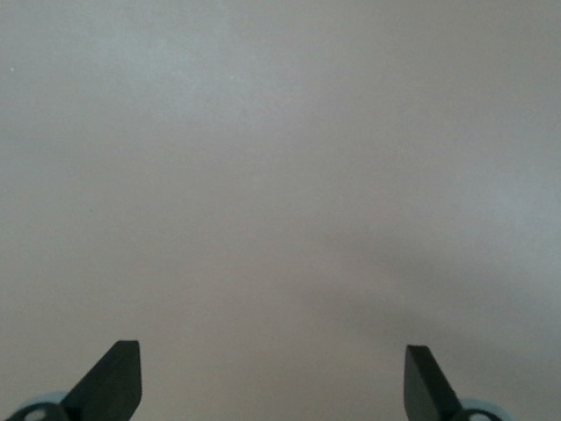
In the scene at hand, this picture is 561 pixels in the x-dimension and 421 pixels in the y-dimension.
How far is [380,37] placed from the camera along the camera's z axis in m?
0.560

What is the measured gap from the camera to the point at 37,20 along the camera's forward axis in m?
0.582

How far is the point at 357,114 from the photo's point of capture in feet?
1.880

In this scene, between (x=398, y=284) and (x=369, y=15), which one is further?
(x=398, y=284)

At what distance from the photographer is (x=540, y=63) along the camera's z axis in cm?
55.1

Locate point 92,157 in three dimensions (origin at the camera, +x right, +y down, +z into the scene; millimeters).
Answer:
(-247, -70, 599)

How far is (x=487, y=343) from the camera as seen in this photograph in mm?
597

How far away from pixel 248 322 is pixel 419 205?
10.86 inches

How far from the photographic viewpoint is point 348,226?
590 mm

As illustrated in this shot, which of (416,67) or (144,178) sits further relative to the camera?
(144,178)

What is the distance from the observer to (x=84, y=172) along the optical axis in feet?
1.974

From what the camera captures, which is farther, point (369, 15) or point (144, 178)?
point (144, 178)

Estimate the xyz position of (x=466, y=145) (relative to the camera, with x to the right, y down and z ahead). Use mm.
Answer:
(241, -84, 569)

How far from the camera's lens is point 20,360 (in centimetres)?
63.7

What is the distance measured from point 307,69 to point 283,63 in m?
0.032

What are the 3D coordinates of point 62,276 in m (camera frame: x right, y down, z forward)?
(-0.294, 0.089, 0.620)

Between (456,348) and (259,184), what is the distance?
34.5 cm

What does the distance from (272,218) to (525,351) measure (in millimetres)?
388

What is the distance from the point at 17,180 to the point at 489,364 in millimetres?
680

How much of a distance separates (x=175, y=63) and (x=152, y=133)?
9.6cm

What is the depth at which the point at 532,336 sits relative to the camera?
1.944ft
